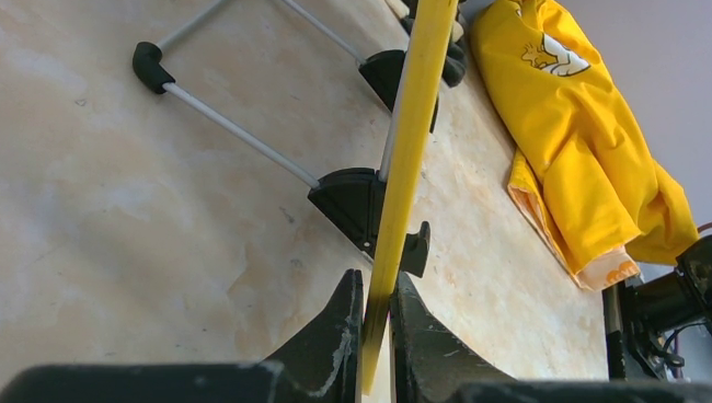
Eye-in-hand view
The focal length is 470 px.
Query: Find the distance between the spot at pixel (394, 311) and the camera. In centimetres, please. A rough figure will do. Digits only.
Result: 12
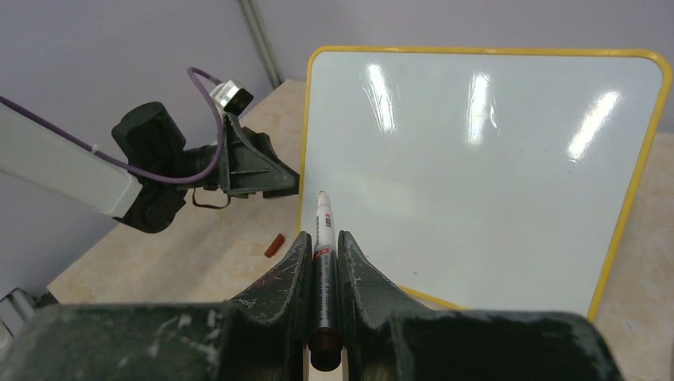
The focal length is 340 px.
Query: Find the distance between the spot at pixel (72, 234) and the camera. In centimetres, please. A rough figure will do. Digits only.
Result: 66
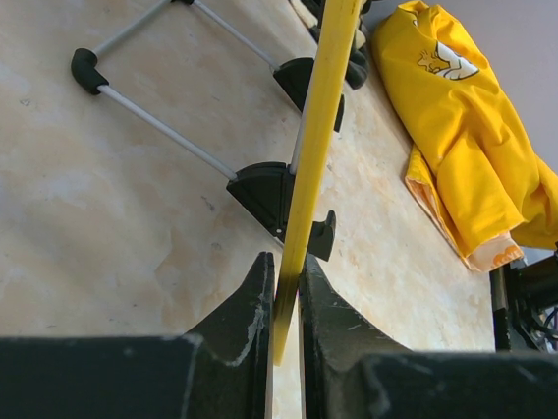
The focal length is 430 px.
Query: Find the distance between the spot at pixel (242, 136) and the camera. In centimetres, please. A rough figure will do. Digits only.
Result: 29
